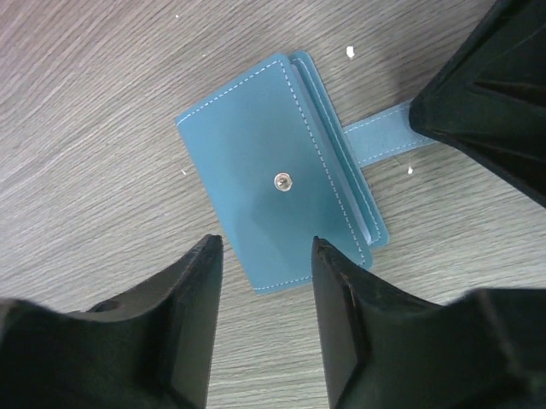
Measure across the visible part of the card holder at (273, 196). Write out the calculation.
Physical span ≈ 10.6 cm
Edges: (264, 60), (369, 268)
Span in the image = √((369 − 264)² + (268 − 60)²) = 233 px
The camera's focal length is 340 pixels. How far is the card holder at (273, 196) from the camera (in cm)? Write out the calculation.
Depth = focal length × physical span ÷ span in the image = 340 × 10.6 ÷ 233 = 15.5 cm
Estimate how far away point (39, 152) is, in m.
0.242
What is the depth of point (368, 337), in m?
0.067
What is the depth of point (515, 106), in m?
0.098
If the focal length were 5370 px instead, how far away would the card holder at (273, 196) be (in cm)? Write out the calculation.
Depth = focal length × physical span ÷ span in the image = 5370 × 10.6 ÷ 233 = 244.3 cm
